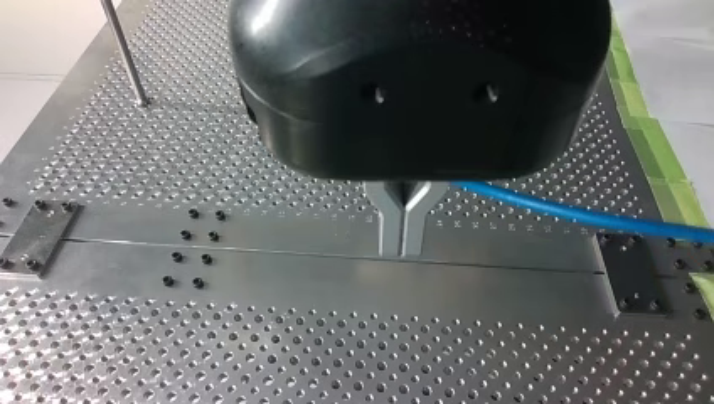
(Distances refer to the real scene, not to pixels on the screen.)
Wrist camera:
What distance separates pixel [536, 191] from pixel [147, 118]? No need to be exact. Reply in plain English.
Best guess: 51 cm.
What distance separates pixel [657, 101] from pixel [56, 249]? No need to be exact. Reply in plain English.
Best guess: 79 cm.
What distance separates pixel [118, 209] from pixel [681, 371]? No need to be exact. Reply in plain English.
Best guess: 60 cm.
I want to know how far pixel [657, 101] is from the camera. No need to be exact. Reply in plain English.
73 cm from the camera.
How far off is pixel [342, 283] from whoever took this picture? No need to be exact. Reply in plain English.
Looks like 52 cm.
